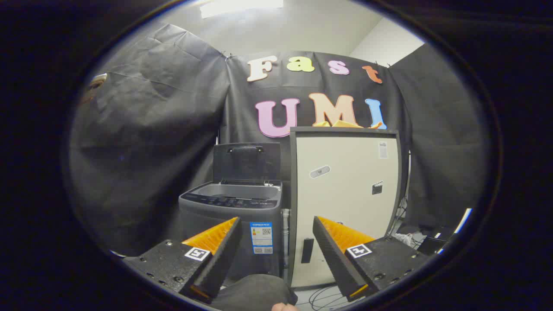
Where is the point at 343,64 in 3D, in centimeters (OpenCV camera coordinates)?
(55.6, -96.9, 85.1)

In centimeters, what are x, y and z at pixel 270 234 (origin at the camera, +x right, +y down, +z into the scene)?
(-2.7, 25.1, 37.2)

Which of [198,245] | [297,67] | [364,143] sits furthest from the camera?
[297,67]

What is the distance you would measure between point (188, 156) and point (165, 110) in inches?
12.56

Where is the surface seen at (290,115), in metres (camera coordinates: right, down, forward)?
(0.067, -0.340, 0.886)

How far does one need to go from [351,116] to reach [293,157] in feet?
2.419

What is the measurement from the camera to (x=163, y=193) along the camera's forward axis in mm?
488

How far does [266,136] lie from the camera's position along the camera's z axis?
3.030 feet

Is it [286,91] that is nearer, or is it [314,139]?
[314,139]

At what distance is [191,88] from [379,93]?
1.370 meters

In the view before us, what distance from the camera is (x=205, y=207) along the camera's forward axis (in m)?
0.374

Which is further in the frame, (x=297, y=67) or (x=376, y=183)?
(x=297, y=67)

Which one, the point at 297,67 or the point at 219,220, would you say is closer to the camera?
the point at 219,220

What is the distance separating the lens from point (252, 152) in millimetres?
664

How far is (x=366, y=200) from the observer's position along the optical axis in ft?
1.171

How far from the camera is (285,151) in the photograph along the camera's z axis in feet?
2.985

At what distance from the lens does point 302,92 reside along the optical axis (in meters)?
0.865

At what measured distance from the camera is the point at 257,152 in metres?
0.662

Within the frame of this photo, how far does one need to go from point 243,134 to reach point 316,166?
2.288 ft

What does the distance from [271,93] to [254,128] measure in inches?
12.20

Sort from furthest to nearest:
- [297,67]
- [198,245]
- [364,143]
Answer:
[297,67], [364,143], [198,245]

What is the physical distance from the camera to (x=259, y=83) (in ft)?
2.898

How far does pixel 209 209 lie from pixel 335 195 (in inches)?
14.58
